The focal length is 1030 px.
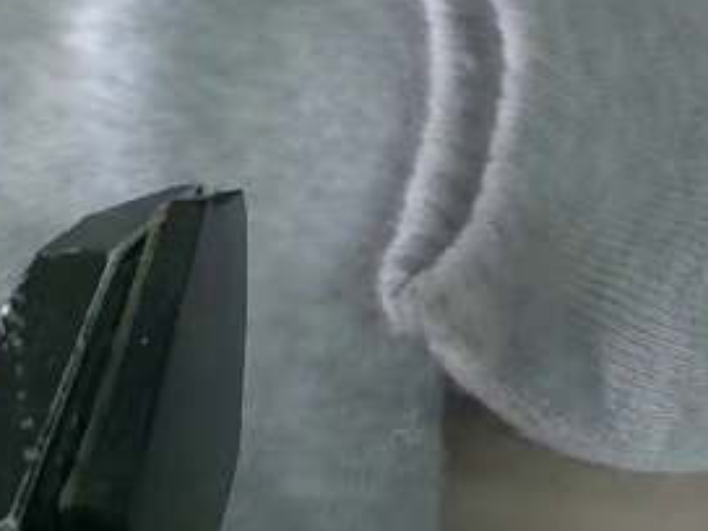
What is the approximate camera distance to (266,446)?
114mm

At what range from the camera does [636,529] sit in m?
0.12

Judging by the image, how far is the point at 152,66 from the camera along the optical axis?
0.418 feet

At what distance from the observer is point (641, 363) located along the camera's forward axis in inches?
4.68

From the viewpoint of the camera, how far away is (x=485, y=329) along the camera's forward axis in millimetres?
120

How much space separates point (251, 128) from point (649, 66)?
0.05 m

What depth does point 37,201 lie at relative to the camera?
124 millimetres

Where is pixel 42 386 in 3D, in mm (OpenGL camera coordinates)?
(-19, -7, -66)

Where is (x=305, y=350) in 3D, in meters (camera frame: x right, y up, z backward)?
(-0.005, -0.009, -0.119)

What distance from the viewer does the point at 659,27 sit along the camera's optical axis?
13.9 centimetres

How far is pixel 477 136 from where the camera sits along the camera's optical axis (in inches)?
5.04

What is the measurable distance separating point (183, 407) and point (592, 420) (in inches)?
2.50

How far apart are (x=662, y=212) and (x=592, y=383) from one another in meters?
0.02

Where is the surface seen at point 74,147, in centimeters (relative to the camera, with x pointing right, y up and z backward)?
(-3.4, 1.5, -12.5)

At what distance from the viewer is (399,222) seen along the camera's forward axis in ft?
0.42

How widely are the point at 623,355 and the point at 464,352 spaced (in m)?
0.02
